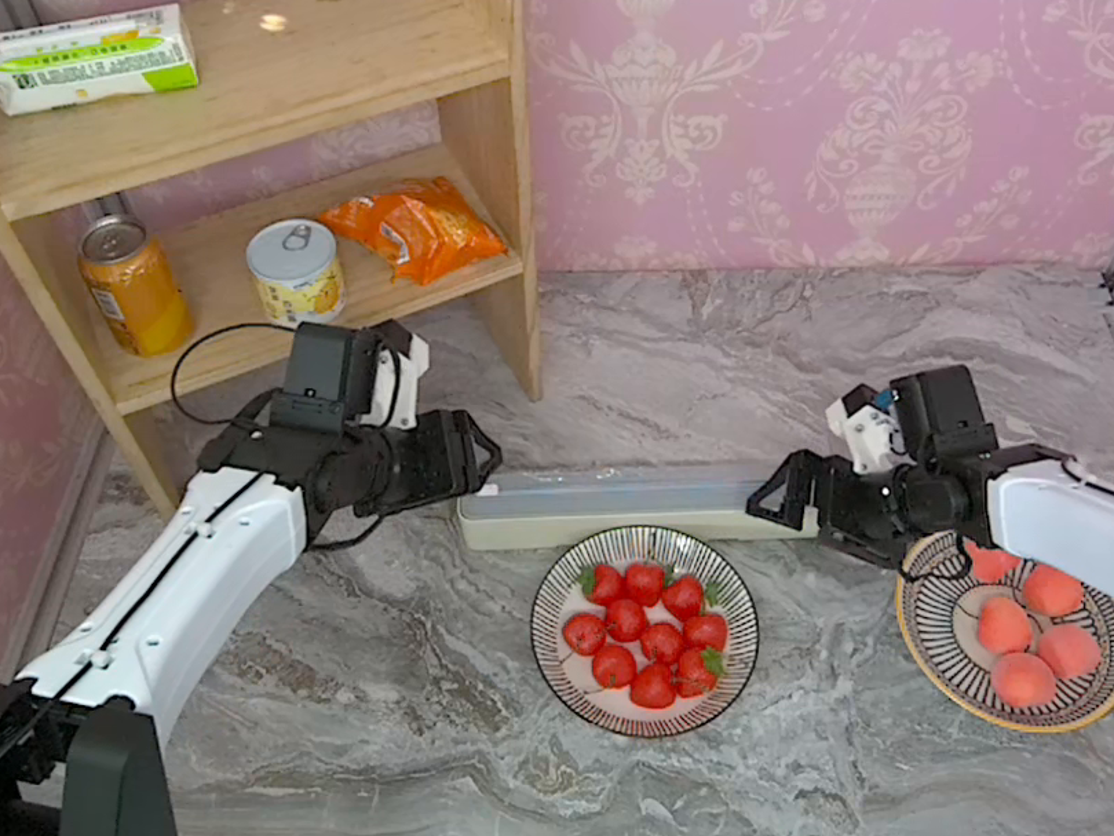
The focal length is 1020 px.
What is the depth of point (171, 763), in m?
0.87
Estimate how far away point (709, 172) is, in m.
1.14
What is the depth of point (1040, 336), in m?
1.17
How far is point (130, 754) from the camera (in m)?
0.43
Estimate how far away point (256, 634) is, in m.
0.95
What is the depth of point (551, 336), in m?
1.18
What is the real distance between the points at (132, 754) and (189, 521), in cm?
15.4
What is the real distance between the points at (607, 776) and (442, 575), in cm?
24.5
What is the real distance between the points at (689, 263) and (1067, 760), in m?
0.67
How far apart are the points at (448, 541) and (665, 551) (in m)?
0.21
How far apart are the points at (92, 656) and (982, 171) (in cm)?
102.1
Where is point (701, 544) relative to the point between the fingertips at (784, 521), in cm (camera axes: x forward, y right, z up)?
0.7, -7.6, -2.3
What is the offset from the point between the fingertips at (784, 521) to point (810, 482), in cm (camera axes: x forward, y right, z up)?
-8.6, 0.5, 4.5
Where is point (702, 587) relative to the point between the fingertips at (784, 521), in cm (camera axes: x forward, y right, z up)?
-0.7, -7.6, -6.0
